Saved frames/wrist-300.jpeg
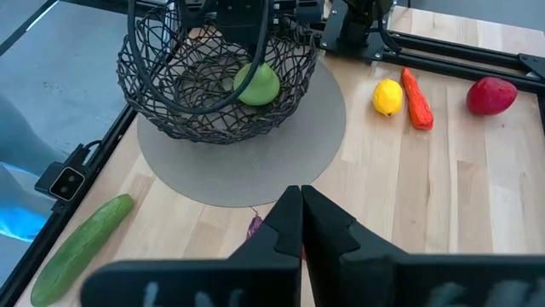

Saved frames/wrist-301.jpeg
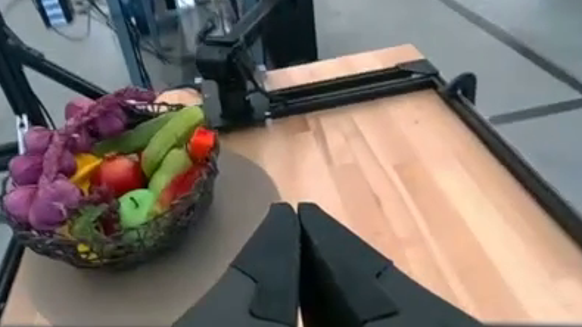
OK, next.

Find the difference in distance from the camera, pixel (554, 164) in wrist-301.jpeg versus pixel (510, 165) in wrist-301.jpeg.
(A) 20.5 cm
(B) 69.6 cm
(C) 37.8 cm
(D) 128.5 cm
D
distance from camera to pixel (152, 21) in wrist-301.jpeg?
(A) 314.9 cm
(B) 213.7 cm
A
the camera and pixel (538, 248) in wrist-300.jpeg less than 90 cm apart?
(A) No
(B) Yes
B
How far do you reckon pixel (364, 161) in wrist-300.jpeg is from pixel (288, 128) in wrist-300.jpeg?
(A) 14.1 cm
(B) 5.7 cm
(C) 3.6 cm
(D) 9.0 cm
A
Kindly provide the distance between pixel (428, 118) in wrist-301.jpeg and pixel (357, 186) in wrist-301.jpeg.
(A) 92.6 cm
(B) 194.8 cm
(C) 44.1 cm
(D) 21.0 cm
D
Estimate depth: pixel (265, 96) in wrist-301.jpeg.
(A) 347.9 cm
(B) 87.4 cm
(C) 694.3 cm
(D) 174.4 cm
B
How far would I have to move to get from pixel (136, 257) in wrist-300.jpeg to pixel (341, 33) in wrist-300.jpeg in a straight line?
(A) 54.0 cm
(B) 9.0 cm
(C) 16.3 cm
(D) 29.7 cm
A
